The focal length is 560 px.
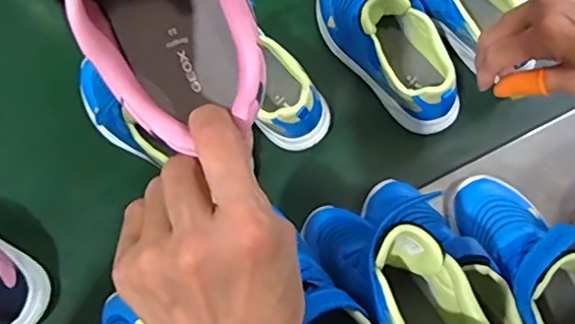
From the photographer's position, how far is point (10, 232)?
2.159ft

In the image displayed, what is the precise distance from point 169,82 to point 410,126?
372 mm

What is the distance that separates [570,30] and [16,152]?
0.608 meters

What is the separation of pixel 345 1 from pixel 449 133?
19.4cm

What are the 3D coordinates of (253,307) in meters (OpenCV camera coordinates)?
(-0.012, 0.059, 0.241)

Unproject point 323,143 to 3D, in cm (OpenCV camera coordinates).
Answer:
(4.5, -2.3, 63.7)

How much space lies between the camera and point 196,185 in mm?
245

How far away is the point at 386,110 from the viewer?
63.5 cm

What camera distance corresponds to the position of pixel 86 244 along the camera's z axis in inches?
26.26

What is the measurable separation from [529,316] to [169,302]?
35.4 centimetres

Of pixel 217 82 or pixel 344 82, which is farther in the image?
pixel 344 82

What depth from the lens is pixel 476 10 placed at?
2.045 ft

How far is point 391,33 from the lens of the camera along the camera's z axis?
633 millimetres

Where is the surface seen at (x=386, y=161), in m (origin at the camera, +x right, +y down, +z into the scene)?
(0.116, -0.002, 0.626)

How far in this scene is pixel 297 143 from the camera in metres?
0.627

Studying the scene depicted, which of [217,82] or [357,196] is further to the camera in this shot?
[357,196]

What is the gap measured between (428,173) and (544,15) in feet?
0.967

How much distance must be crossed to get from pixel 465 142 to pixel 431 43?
0.380 ft

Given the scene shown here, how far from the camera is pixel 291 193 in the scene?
2.071ft

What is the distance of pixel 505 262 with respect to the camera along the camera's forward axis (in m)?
0.505
